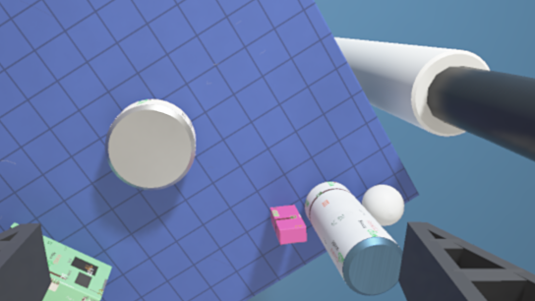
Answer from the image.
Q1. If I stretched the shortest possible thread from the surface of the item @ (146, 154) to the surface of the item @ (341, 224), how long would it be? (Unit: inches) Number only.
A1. 5

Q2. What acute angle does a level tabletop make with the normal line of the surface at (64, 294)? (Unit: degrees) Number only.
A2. 90

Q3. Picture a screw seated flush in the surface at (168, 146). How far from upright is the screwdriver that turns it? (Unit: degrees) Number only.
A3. 0

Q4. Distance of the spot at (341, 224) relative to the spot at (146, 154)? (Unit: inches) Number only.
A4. 7

